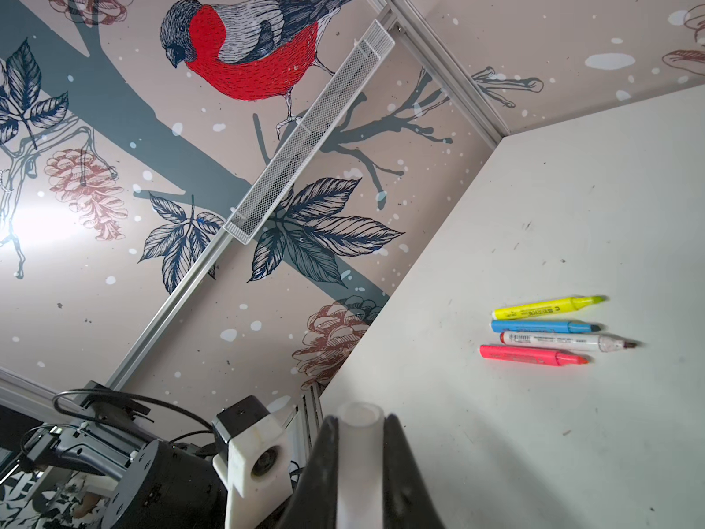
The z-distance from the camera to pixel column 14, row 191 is 55.2 centimetres.
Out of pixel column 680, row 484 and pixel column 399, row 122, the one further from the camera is pixel column 399, row 122.
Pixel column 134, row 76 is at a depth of 56.0 centimetres.
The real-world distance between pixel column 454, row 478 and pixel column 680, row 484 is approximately 19.0 centimetres.
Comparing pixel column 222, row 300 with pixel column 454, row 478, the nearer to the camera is pixel column 454, row 478.
